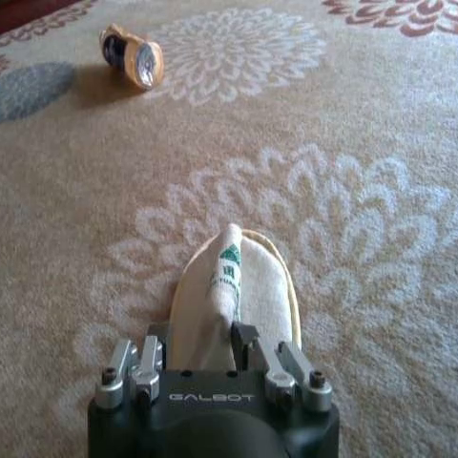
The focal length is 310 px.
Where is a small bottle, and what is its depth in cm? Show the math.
Position in the image: (132, 54)
Opposite edges: (121, 69), (144, 40)
Span in the image = √((144 - 121)² + (69 - 40)²) = 37 px
Actual span ≈ 6.6 cm
Distance from the camera = focal length × actual span / span in the image = 310 × 6.6 / 37 = 55.3 cm
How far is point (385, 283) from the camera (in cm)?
27.1
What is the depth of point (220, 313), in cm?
19.7
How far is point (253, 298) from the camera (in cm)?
23.4
